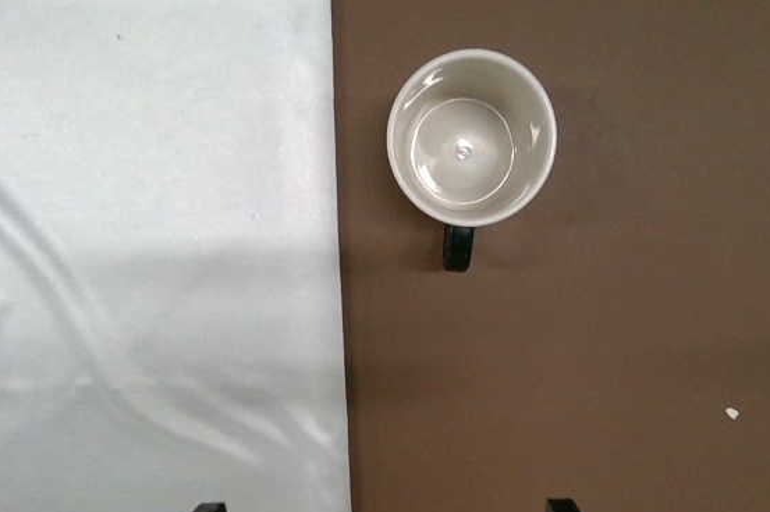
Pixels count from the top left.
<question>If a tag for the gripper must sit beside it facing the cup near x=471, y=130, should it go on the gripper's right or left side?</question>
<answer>right</answer>
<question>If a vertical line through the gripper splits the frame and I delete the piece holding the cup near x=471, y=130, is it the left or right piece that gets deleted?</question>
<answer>right</answer>
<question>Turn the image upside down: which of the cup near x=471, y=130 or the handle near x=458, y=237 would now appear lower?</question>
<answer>the cup</answer>
